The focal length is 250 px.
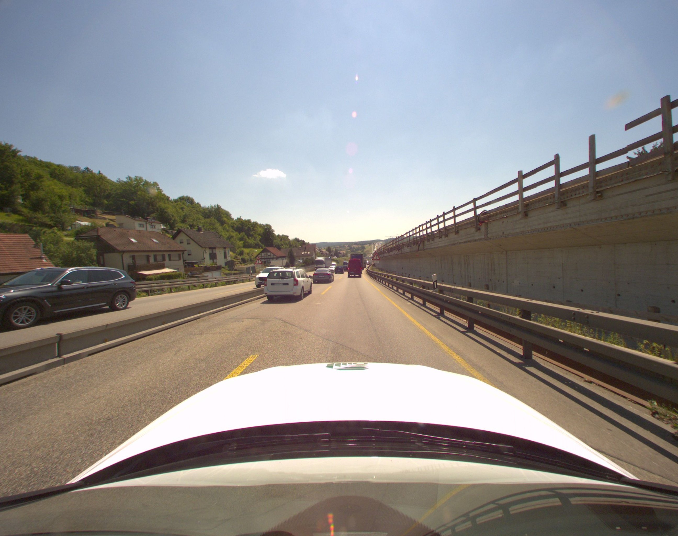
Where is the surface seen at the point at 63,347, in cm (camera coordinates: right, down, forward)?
(-462, 132, 419)

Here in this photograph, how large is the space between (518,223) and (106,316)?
15317 mm

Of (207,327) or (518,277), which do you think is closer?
(207,327)

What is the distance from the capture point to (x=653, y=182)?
5.63 metres

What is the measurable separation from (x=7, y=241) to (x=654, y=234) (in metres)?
52.0

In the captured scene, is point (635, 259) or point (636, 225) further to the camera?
point (635, 259)

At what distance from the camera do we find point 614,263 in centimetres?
744

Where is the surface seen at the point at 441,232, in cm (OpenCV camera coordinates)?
(696, -244, 1811)

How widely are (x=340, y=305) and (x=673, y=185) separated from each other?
896 cm

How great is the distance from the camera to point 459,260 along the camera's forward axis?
1770 cm

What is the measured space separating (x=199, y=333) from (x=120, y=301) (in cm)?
633

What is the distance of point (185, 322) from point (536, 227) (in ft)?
39.0

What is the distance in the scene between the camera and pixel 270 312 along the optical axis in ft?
28.5

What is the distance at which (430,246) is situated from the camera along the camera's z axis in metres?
20.5

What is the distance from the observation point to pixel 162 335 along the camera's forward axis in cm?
582

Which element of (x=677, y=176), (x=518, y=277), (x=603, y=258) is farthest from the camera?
(x=518, y=277)

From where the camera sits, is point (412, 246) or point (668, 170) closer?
point (668, 170)

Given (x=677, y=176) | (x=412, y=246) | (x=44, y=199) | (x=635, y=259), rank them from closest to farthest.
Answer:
(x=677, y=176)
(x=635, y=259)
(x=412, y=246)
(x=44, y=199)

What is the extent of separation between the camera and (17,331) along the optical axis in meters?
6.52

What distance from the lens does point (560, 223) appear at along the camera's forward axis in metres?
8.05

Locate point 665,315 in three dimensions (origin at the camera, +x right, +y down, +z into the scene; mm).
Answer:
(6653, 1004, 5245)

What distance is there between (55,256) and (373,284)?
4142cm

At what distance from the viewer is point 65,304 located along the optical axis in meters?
7.82
